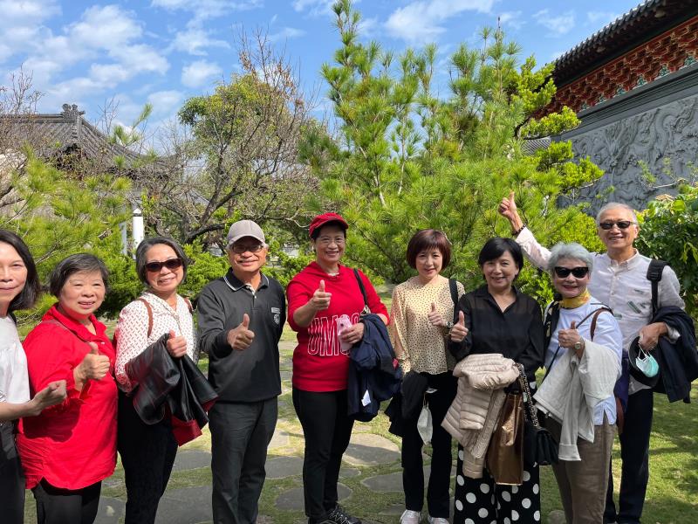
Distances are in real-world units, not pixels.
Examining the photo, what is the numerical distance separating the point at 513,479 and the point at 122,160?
586 cm

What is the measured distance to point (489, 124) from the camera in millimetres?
4355

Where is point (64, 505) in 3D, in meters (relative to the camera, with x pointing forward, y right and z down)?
(1.81, -0.99, 0.85)

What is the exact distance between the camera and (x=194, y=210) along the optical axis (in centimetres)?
867

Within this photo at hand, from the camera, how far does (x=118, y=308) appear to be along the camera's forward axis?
19.6 feet

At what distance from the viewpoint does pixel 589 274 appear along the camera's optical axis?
2311mm

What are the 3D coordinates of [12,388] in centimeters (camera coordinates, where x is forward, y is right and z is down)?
(165, -107, 40)

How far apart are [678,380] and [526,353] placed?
80cm

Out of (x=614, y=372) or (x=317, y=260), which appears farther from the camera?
(x=317, y=260)

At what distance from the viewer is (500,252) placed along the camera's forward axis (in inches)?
95.9

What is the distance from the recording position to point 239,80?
30.7 feet

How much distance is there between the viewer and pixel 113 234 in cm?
563

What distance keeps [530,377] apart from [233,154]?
6228 mm

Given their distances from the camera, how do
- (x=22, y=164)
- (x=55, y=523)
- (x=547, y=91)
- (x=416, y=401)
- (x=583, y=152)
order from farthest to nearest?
1. (x=583, y=152)
2. (x=547, y=91)
3. (x=22, y=164)
4. (x=416, y=401)
5. (x=55, y=523)

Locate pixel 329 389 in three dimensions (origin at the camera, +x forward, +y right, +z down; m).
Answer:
(2.49, -0.09, 0.61)

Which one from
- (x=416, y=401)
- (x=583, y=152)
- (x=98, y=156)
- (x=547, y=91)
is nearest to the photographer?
(x=416, y=401)

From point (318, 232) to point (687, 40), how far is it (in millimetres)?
8401

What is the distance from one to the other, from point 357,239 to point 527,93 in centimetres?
604

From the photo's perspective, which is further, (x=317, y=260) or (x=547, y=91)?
(x=547, y=91)

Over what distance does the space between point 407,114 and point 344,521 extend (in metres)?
3.24

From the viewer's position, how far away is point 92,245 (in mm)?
5113

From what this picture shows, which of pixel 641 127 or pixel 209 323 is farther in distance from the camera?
pixel 641 127

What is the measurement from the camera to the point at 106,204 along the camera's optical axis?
5.47 meters
